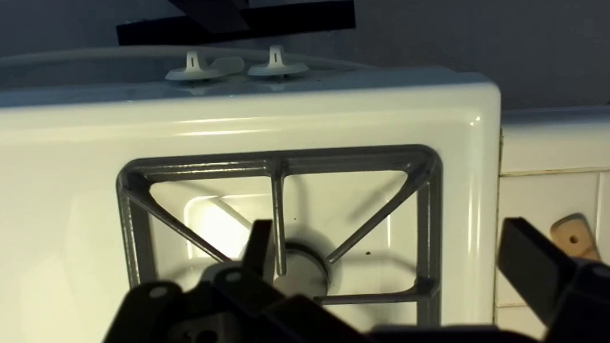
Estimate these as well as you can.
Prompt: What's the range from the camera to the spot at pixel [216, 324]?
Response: 0.112 m

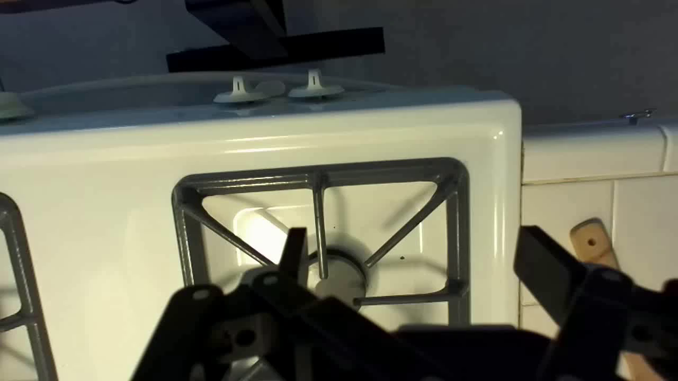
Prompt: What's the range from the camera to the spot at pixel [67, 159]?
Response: 0.343 m

